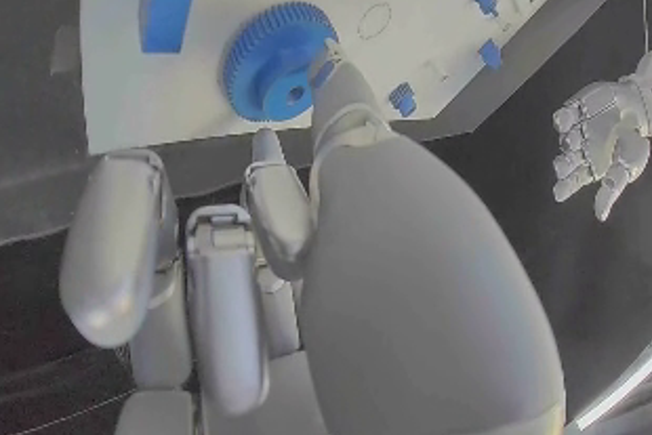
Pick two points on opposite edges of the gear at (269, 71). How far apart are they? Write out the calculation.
Real size: about 5.5 cm
Endpoints: (250, 122), (297, 3)
Apparent size = sqrt((297 - 250)^2 + (122 - 3)^2) = 128 px
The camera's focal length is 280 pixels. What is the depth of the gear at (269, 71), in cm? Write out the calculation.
Depth = focal length * real size / apparent size = 280 * 5.5 / 128 = 12.0 cm
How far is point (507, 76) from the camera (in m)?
0.475
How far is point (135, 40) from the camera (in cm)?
8.4
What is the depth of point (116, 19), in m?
0.072
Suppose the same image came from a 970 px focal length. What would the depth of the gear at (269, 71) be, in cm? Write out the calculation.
Depth = focal length * real size / apparent size = 970 * 5.5 / 128 = 41.7 cm
